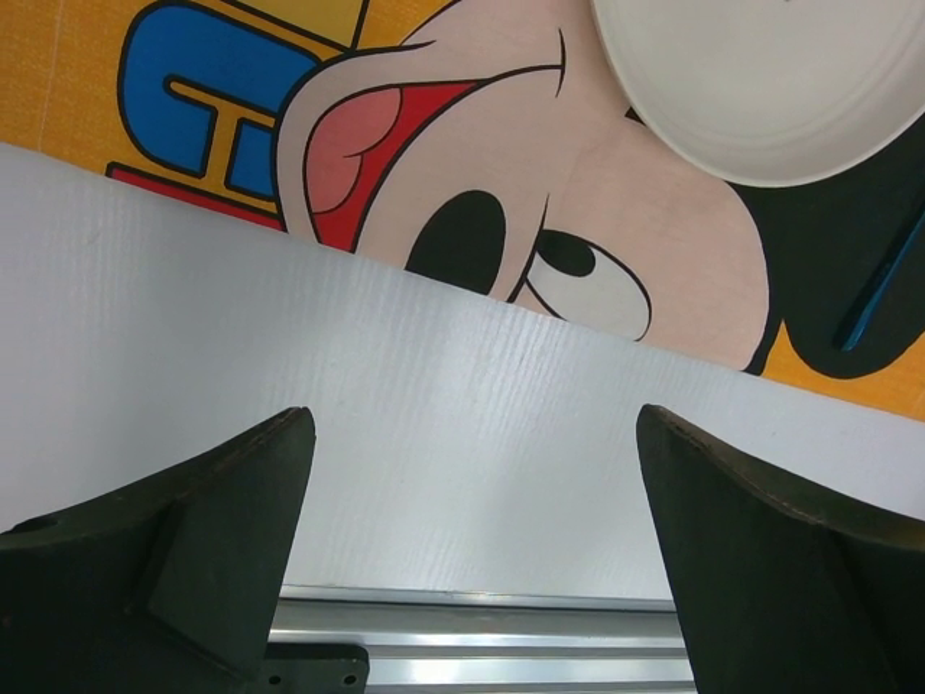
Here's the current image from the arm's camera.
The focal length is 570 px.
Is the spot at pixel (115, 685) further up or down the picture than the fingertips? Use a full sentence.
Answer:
In the picture, the spot at pixel (115, 685) appears further down.
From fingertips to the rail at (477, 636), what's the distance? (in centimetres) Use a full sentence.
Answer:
Right now, the rail at (477, 636) is 24.0 cm from the gripper tips.
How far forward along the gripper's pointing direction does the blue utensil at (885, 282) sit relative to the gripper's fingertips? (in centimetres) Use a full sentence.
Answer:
Along where the gripper points, the separation between its tips and the blue utensil at (885, 282) is 15.1 cm.
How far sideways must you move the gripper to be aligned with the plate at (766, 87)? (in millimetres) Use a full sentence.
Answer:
With respect to the gripper tips, the lateral displacement of the plate at (766, 87) is 132 mm right.
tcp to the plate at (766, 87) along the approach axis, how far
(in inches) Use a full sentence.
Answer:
Projected onto the approach axis, the distance from the fingertips to the plate at (766, 87) comes to 6.8 in.
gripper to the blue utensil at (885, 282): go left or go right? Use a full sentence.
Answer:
The blue utensil at (885, 282) lies to the gripper's right.
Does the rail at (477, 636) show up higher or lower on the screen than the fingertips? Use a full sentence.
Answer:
The rail at (477, 636) is lower in the photo.
